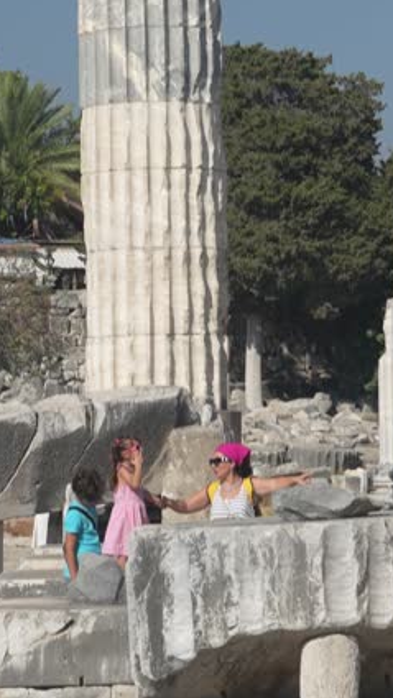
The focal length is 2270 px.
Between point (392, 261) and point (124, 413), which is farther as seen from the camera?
point (392, 261)

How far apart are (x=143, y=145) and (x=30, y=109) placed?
52127 millimetres

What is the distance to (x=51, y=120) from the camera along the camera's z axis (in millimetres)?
70939

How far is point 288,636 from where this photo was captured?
23.3 feet

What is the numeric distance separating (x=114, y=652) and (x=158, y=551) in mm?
951

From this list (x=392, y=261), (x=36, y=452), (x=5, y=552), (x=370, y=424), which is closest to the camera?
(x=36, y=452)

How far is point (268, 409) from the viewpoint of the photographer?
175 feet

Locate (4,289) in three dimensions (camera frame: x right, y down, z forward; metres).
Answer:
(-3.23, -0.99, 38.10)

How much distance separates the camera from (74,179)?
226 feet

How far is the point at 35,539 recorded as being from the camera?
19.4 meters

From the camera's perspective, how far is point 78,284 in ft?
190

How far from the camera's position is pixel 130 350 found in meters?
18.9

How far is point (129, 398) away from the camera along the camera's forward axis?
56.6ft

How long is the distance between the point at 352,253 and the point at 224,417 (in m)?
40.9

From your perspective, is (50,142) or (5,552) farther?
(50,142)

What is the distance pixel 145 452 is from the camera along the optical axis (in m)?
17.6

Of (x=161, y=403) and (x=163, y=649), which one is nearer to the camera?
(x=163, y=649)

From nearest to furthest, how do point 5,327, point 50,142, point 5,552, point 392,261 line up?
point 5,552 → point 5,327 → point 392,261 → point 50,142

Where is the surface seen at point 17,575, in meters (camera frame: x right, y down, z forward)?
(-0.90, 1.14, 11.38)

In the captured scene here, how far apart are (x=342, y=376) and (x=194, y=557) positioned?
182ft

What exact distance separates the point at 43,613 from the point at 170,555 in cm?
103

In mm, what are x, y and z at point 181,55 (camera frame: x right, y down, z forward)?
(-123, -2441, 18902)

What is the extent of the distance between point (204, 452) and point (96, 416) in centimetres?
127
